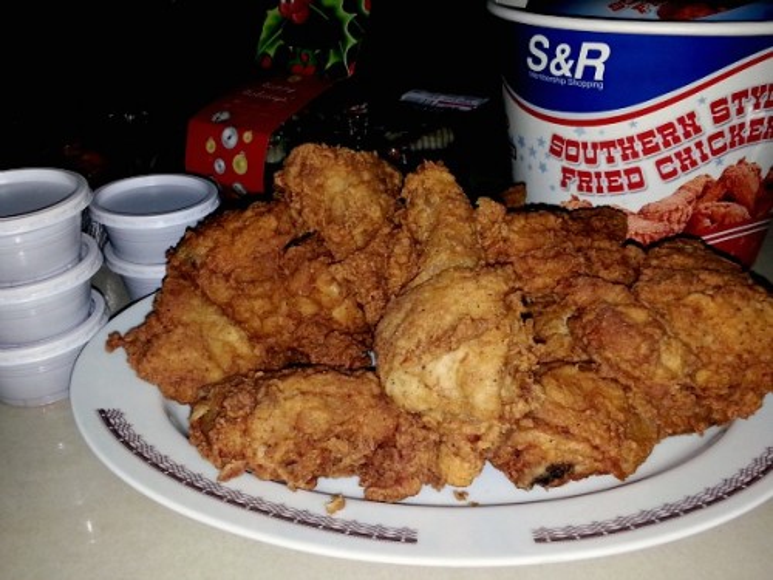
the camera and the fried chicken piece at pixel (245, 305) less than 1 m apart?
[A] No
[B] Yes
B
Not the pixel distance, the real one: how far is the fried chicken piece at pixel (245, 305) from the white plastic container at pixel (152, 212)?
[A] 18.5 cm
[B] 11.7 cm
B
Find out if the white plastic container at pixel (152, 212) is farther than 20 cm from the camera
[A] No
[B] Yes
B
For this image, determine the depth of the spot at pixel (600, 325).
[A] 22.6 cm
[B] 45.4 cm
B
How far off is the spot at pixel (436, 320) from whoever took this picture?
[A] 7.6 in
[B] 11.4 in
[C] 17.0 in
C
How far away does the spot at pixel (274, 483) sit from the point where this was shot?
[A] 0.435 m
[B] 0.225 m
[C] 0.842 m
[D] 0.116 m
A
